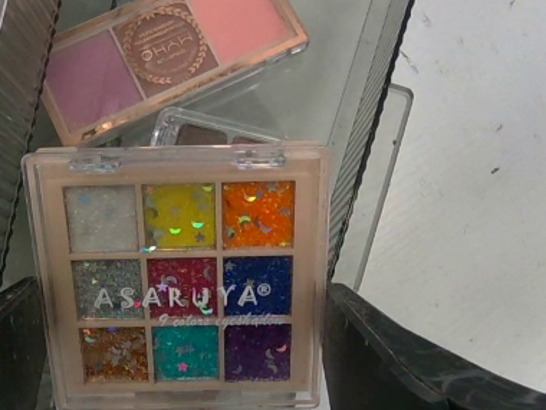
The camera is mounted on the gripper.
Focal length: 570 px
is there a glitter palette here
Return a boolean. True
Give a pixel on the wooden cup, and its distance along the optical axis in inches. I can't see the wooden cup here.
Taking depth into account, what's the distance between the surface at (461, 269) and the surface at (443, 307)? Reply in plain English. Just about 0.8 in.
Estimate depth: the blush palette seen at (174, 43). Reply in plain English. Around 8.8 in.
